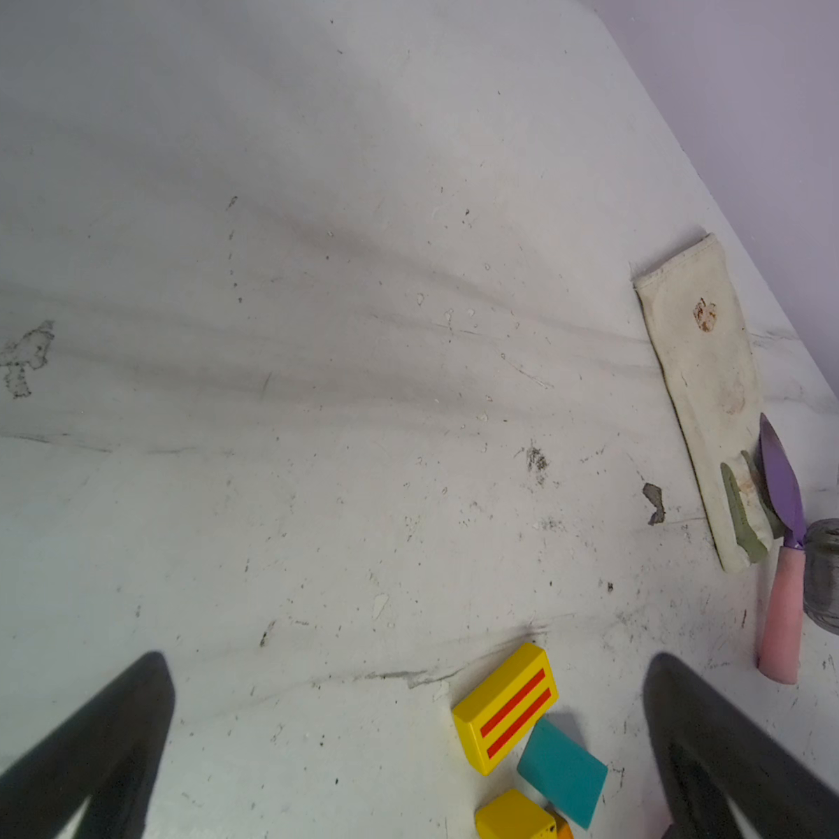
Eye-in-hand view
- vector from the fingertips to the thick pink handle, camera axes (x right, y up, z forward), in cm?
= (29.7, -13.9, 29.0)
